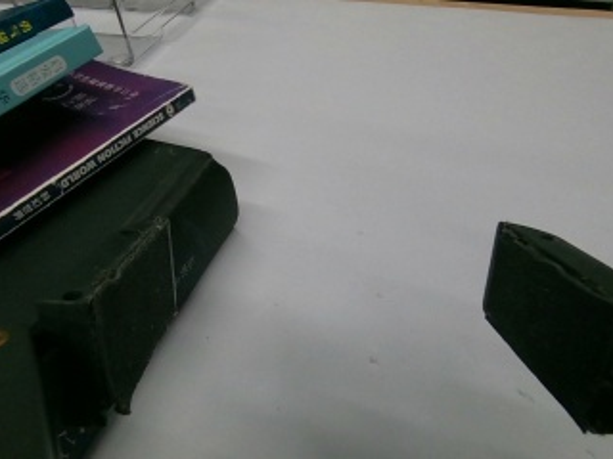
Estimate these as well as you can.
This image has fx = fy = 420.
Compared with the point at (242,377), is the point at (587,106) farther from the camera?
yes
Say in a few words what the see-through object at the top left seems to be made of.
Clear plastic or acrylic
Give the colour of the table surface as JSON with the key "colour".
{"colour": "white"}
The black book at (184,192) — depth?
The camera is 141 mm from the black book at (184,192).
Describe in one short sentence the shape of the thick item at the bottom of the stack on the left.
It is a thick rectangular block shape with a rounded spine.
What's the camera's distance to the point at (372,285)?
159 mm.
